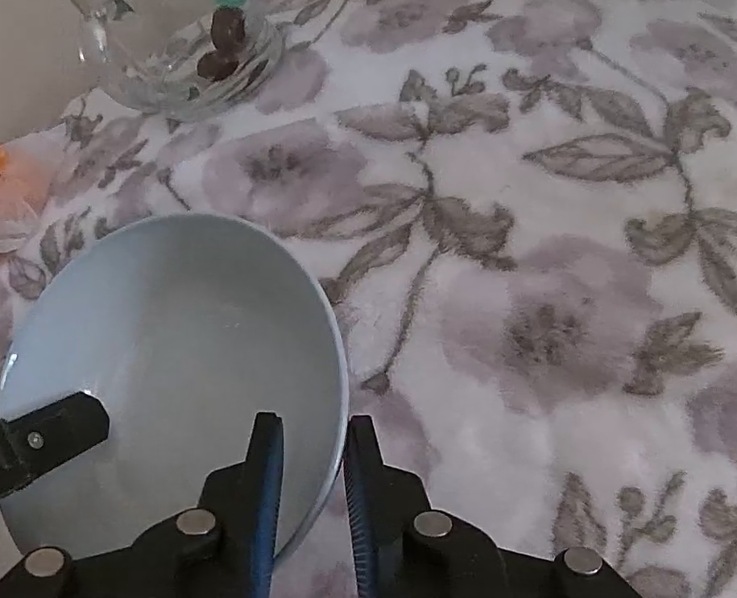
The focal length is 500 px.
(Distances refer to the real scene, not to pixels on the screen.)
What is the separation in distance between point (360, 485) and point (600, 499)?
0.08 m

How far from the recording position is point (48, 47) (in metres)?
0.31

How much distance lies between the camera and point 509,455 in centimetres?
13.8

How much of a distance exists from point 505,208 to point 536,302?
3.8cm

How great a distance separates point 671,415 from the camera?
0.13m

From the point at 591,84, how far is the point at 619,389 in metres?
0.13

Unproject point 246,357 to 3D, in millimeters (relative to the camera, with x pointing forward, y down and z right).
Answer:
(146, 18, -37)

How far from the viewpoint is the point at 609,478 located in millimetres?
126

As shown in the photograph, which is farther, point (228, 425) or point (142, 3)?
point (142, 3)

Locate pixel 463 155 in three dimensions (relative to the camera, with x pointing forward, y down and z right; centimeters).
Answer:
(18.6, -5.6, 3.8)

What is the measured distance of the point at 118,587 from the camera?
0.06 m

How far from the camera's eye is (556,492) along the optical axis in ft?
0.42

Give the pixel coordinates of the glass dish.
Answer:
(209, 69)

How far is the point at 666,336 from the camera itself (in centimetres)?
13.6

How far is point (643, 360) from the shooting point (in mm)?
136

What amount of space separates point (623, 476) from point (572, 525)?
0.02 m

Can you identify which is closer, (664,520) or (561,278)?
(664,520)

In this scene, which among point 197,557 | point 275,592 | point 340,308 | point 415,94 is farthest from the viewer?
point 415,94
